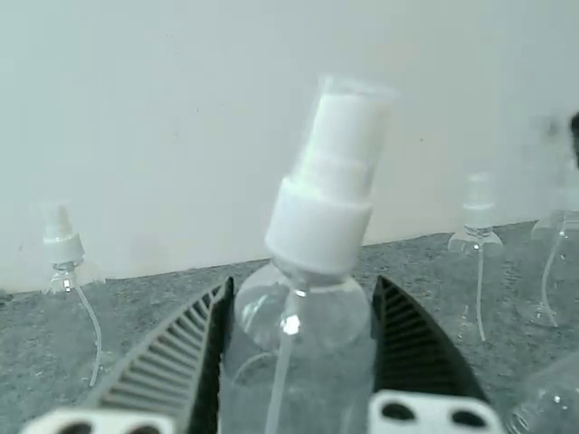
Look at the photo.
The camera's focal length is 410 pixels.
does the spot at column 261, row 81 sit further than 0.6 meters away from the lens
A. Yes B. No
B. No
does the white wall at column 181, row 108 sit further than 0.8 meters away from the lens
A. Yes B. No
B. No
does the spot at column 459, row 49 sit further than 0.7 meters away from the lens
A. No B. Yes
A. No
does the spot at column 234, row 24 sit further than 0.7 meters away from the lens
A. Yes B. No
B. No
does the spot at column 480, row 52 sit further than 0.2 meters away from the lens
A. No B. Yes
B. Yes
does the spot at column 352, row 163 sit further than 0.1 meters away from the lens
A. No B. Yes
A. No
